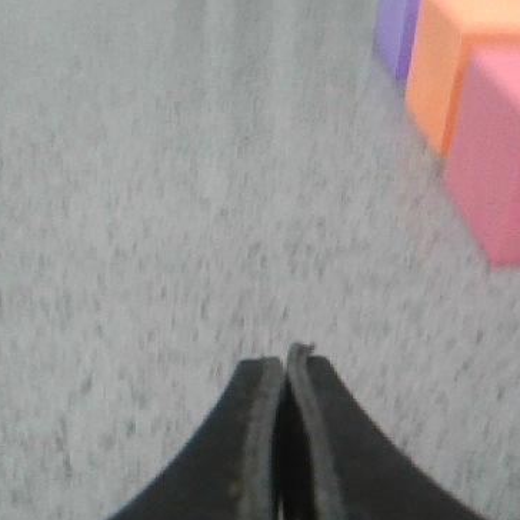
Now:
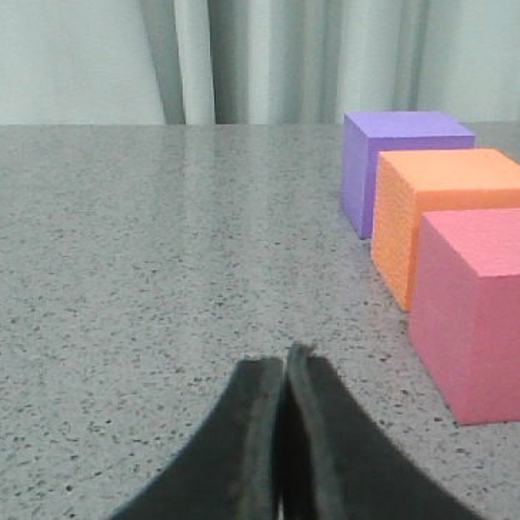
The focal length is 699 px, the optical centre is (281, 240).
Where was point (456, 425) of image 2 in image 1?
[488, 264]
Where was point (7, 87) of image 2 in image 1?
out of view
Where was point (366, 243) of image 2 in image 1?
[401, 84]
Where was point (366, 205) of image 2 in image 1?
[403, 44]
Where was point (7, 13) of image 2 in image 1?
out of view
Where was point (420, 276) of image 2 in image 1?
[461, 114]
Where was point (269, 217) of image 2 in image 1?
[297, 57]
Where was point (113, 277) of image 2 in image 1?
[134, 110]
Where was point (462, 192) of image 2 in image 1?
[513, 24]
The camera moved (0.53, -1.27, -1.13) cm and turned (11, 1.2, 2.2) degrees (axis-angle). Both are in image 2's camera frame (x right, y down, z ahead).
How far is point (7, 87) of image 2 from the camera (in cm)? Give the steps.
Match in image 1: out of view, so can't triangulate
Depth ~ 60.4 cm
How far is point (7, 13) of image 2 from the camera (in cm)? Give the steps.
Match in image 1: out of view, so can't triangulate
Depth ~ 57.9 cm
